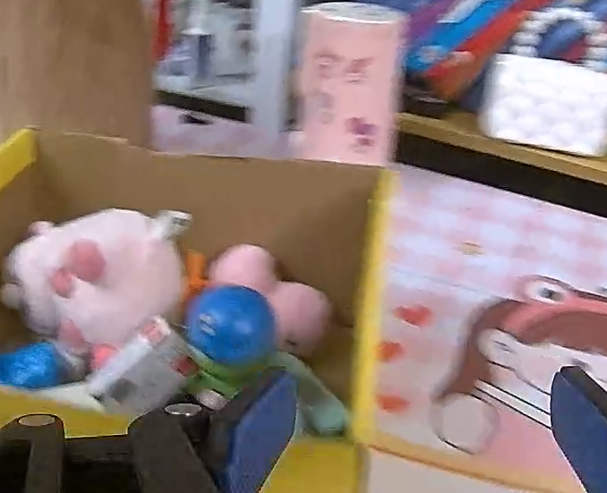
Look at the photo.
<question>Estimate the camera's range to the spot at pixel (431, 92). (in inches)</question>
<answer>28.2 in from the camera.</answer>
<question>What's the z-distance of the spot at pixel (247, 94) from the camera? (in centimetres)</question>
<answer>Its depth is about 84.3 cm.</answer>
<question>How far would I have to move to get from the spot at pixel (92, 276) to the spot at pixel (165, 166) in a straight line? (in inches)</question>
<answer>My estimate is 4.1 in.</answer>
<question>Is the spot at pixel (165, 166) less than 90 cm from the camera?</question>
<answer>Yes.</answer>
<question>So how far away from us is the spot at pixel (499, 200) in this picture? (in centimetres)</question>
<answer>The depth is 63.2 cm.</answer>
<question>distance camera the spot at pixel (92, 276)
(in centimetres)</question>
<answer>Roughly 33.0 cm from the viewpoint.</answer>
